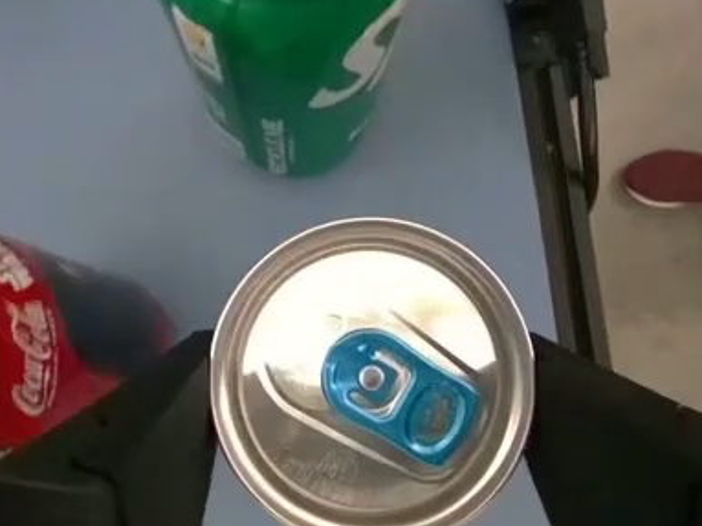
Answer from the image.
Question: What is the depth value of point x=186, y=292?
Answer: 22.9 centimetres.

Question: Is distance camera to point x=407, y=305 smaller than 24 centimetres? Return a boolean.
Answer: True

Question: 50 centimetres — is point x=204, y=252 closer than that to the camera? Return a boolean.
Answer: True

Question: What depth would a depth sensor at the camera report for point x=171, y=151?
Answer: 23.7 centimetres.

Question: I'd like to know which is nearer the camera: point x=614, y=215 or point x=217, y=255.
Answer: Point x=217, y=255.

